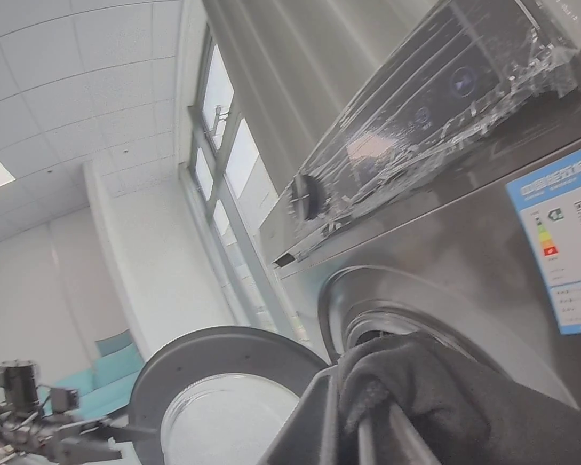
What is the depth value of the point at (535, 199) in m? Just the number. 0.12
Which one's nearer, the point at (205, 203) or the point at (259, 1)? point at (259, 1)
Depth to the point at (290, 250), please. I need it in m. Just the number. 0.45
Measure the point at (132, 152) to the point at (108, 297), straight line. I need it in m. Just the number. 1.79
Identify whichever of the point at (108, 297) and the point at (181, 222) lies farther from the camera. point at (181, 222)
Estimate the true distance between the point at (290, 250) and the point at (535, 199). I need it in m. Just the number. 0.37
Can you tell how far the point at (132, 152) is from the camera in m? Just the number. 3.20
